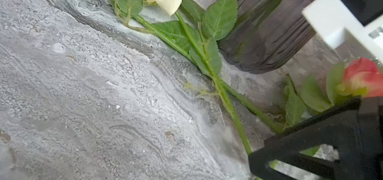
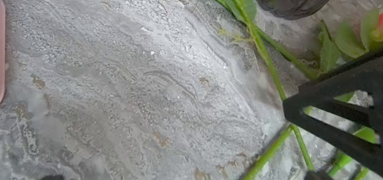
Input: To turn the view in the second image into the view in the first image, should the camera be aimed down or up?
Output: Up.
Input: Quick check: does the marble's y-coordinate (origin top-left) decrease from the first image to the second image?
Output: Yes.
